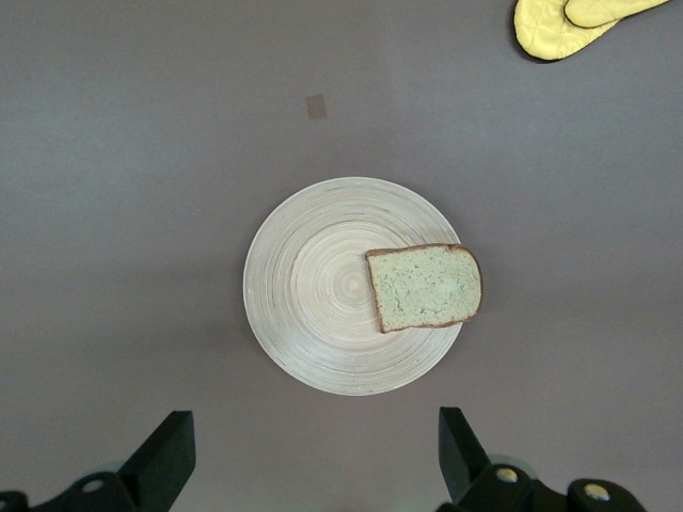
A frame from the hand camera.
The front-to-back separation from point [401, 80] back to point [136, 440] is 9.5cm.
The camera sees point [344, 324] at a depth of 58.9cm.
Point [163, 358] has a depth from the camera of 61.3cm.
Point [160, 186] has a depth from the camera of 56.7cm.
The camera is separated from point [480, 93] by 54.1cm.
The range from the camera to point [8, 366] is 61.5cm.
